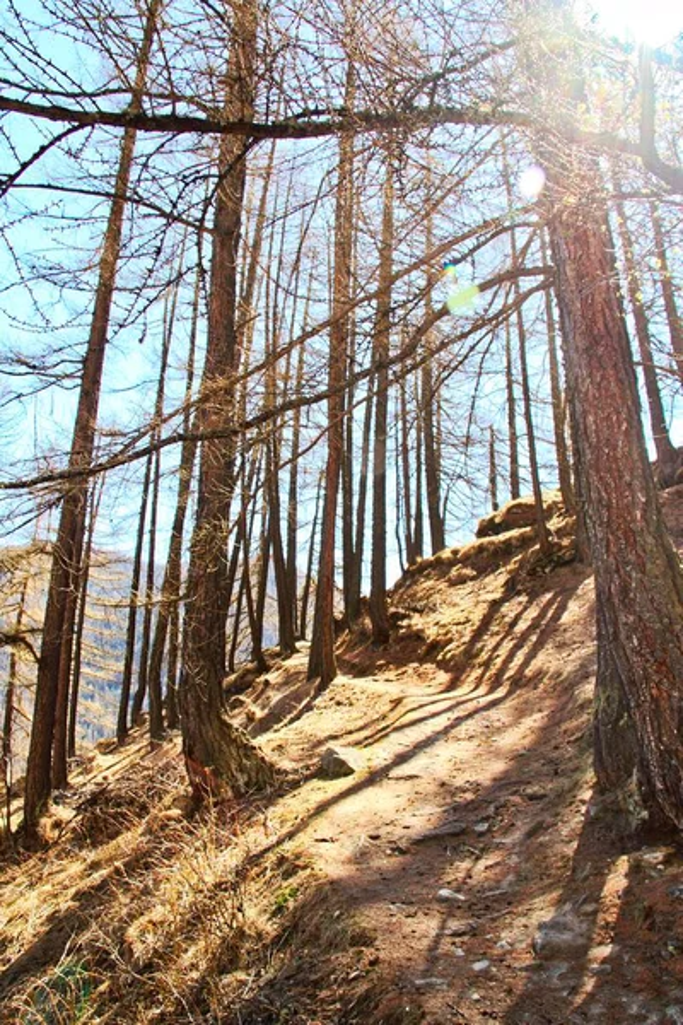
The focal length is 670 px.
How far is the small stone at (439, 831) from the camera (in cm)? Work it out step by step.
Edges: (413, 838), (467, 826)
Actual size ≈ 37.1 cm
Size in the image = sqrt((467 - 413)^2 + (838 - 826)^2) = 55 px
Distance from the camera = focal length * actual size / size in the image = 670 * 37.1 / 55 = 451.9 cm
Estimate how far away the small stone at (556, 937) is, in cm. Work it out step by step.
Edges: (533, 935), (587, 935)
Actual size ≈ 23.4 cm
Size in the image = 587 - 533 = 54 px
Distance from the camera = focal length * actual size / size in the image = 670 * 23.4 / 54 = 290.3 cm
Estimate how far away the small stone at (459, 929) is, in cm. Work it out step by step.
Edges: (445, 930), (473, 929)
Actual size ≈ 13.4 cm
Size in the image = sqrt((473 - 445)^2 + (930 - 929)^2) = 28 px
Distance from the camera = focal length * actual size / size in the image = 670 * 13.4 / 28 = 320.6 cm
